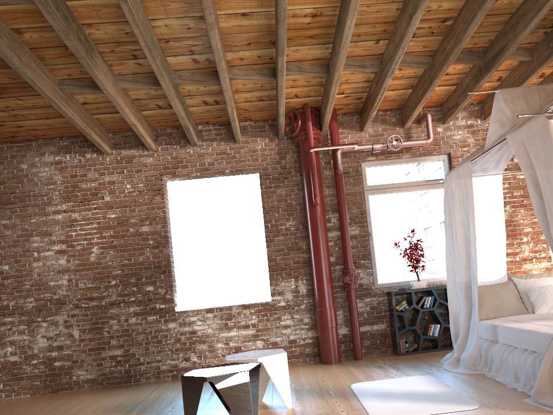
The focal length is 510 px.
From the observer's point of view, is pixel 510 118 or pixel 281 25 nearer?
pixel 281 25

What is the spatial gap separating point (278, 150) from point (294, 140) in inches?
13.2

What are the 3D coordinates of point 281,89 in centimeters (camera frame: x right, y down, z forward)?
(6, -126, 565)

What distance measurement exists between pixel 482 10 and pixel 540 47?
64.8 inches

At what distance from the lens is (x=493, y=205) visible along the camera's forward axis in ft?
18.8

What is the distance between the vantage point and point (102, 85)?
523 cm

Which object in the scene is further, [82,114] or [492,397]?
[82,114]

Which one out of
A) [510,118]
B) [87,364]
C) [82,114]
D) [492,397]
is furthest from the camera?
[87,364]

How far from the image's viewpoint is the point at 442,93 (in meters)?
6.83

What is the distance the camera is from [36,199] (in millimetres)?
7043

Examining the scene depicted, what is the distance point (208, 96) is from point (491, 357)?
4.31 metres

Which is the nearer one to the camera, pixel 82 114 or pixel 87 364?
pixel 82 114

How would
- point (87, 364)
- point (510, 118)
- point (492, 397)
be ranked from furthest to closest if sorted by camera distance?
point (87, 364)
point (510, 118)
point (492, 397)

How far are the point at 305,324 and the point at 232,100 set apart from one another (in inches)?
120

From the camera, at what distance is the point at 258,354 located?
447cm

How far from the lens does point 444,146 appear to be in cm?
716

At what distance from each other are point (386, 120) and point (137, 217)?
367 centimetres

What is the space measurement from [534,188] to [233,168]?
4151 millimetres

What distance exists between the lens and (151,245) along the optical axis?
274 inches

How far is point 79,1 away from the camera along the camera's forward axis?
14.4ft

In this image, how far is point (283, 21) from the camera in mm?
4405

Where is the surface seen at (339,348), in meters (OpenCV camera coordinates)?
(0.83, 1.85, 6.50)

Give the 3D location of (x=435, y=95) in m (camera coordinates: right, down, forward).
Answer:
(2.13, -1.50, 6.87)
